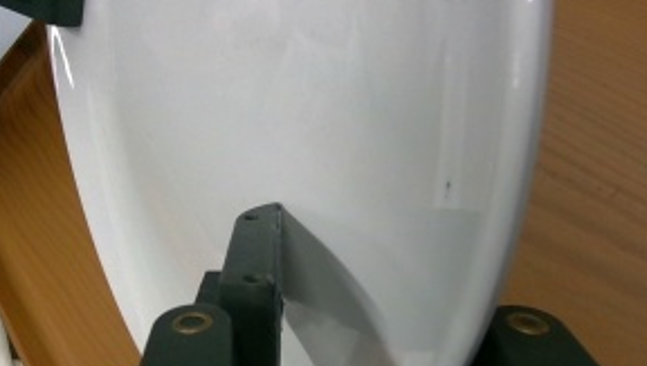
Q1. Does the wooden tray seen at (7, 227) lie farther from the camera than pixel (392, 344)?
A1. Yes

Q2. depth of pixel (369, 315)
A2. 8.6 centimetres

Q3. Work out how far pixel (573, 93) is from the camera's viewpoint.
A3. 15.4 centimetres

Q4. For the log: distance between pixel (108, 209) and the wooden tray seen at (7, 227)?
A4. 9.2 centimetres

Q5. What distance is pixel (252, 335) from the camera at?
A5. 7.2 centimetres

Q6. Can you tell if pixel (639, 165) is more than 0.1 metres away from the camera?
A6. Yes

